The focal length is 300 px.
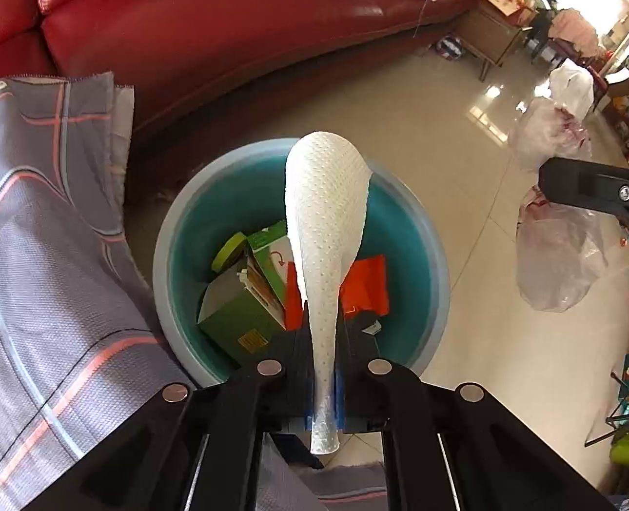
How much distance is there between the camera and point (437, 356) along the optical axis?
2.215 feet

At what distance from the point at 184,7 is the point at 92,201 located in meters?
0.37

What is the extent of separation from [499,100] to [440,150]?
85.2 cm

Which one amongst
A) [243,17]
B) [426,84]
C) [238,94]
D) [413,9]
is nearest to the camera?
[243,17]

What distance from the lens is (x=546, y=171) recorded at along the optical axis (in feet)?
0.29

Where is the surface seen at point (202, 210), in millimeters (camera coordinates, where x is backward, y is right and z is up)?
(-238, -94, 37)

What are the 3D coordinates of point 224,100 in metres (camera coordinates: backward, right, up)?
(-0.461, -0.161, 0.271)

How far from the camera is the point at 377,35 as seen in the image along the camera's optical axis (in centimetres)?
62.5

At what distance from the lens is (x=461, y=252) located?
0.81 metres

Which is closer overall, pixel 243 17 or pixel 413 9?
pixel 243 17

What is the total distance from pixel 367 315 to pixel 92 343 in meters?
0.22

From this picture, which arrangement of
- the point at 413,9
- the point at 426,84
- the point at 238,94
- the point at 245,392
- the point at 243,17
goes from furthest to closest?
the point at 426,84 → the point at 413,9 → the point at 238,94 → the point at 243,17 → the point at 245,392

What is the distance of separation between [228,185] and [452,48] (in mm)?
1683

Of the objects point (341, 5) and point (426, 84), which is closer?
point (341, 5)

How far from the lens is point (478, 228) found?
862 millimetres

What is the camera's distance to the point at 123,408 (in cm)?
11.0

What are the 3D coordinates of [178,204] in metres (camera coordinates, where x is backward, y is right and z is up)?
(-0.209, -0.104, 0.038)

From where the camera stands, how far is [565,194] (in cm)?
8.3

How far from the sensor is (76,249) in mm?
146

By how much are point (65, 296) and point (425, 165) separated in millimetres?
989

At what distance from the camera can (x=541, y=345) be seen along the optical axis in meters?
0.76

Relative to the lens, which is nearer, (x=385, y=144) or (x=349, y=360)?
(x=349, y=360)

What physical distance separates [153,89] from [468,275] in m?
0.86
